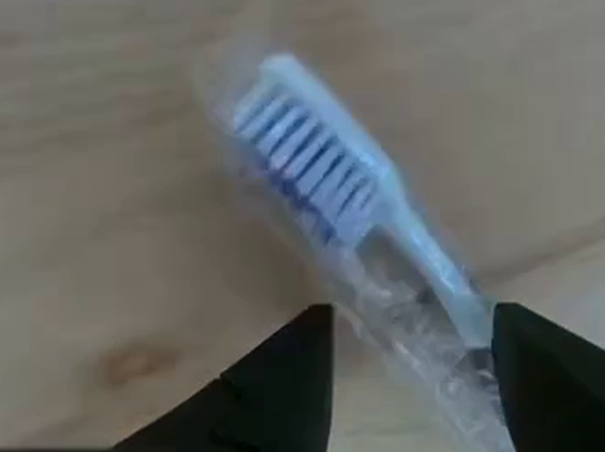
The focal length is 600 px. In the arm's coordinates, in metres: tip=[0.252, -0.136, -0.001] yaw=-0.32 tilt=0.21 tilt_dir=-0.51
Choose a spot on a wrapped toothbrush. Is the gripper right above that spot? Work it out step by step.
Wrapped toothbrush: pixel (351, 251)
Spot straight below the gripper: (402, 306)
Error right in the picture ≈ -0.010 m
Error up in the picture ≈ 0.014 m
Picture right, in the arm's axes = (cos(yaw), sin(yaw)) = (cos(-0.32), sin(-0.32)) = (0.949, -0.315)
Picture up, in the arm's axes = (-sin(yaw), cos(yaw)) = (0.315, 0.949)
Move = error right × picture right + error up × picture up = -0.010 × (0.949, -0.315) + 0.014 × (0.315, 0.949) = (-0.005, 0.016) m
Target = tip + move = (0.252, -0.136) + (-0.005, 0.016) = (0.247, -0.120) m
Length of the move = √((-0.005)² + 0.016²) = 0.017 m
Lined up (within 0.02 m)? 0.017 < 0.02, so yes
